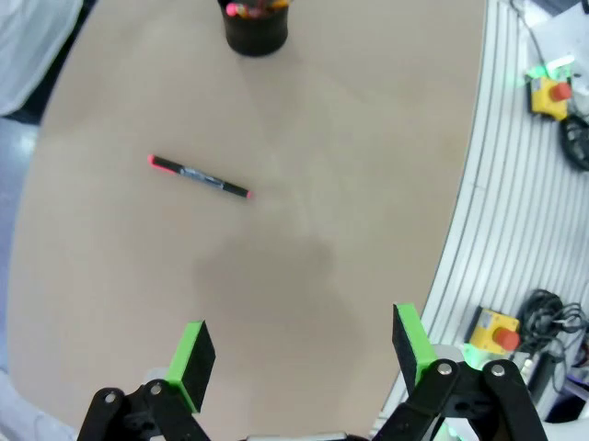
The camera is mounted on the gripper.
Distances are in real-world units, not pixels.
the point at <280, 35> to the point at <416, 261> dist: 34cm
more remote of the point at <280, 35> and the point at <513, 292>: The point at <513, 292>
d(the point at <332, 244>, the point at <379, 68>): 24cm
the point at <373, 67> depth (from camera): 40cm
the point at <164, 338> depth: 40cm
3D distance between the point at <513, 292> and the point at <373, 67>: 52cm
